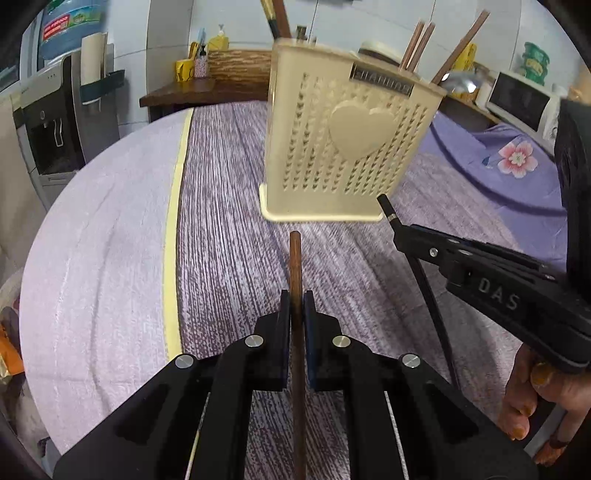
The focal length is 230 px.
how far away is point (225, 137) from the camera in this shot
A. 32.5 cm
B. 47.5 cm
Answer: A
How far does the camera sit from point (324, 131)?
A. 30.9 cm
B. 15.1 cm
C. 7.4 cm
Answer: B
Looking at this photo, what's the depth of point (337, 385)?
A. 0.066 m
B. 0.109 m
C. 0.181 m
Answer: A
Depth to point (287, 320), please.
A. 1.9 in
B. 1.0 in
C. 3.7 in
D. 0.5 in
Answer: C
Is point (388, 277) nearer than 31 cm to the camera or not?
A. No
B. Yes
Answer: B
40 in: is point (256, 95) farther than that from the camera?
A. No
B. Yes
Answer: A
